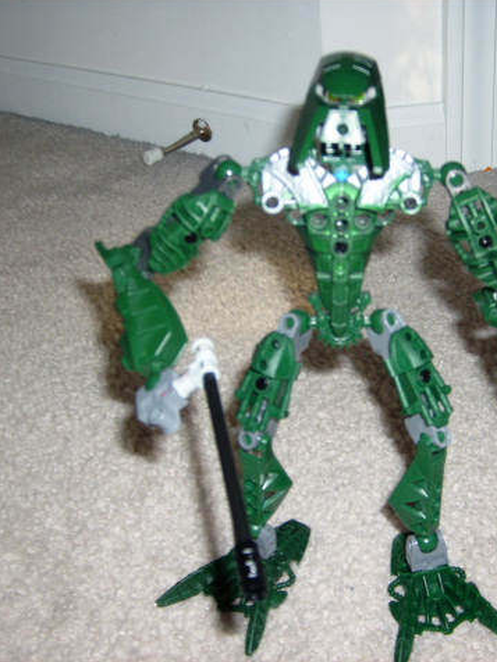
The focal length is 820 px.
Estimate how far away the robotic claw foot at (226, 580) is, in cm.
37.2
